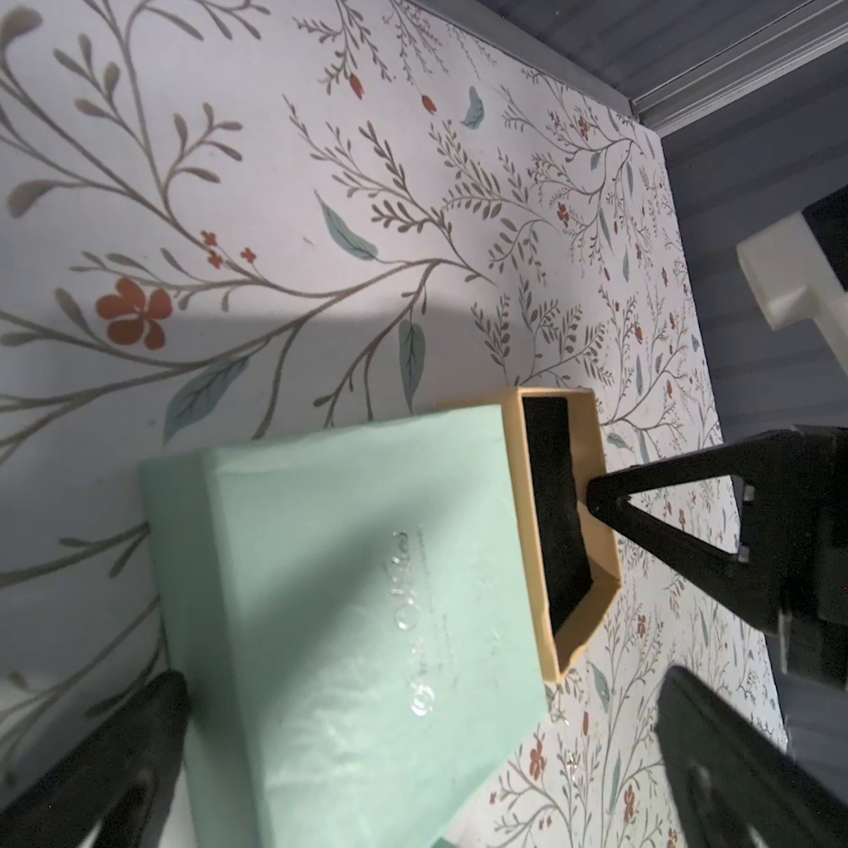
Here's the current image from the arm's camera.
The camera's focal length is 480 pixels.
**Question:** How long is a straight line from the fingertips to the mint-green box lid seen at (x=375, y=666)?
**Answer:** 0.011 m

